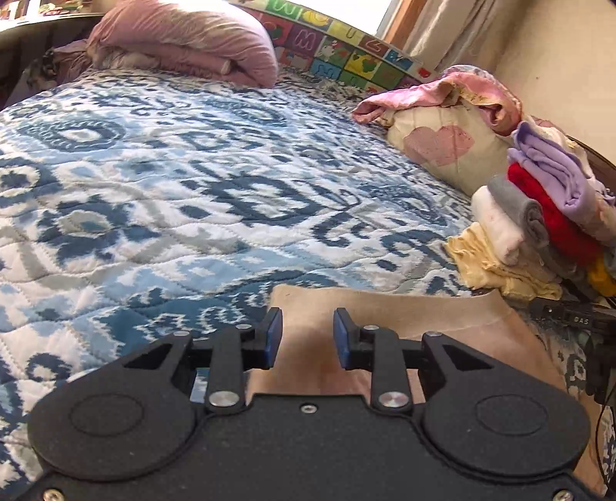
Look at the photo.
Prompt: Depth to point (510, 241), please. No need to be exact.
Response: 34 cm

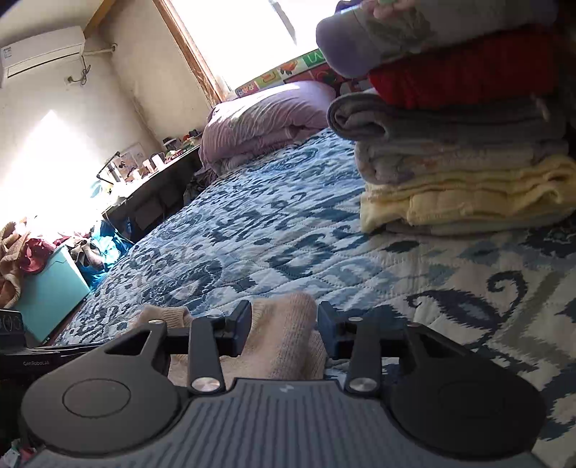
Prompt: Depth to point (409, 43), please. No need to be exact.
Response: 14 cm

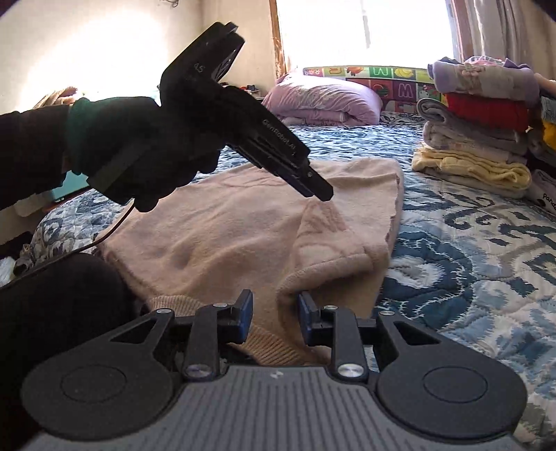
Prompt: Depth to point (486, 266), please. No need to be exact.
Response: 20 cm

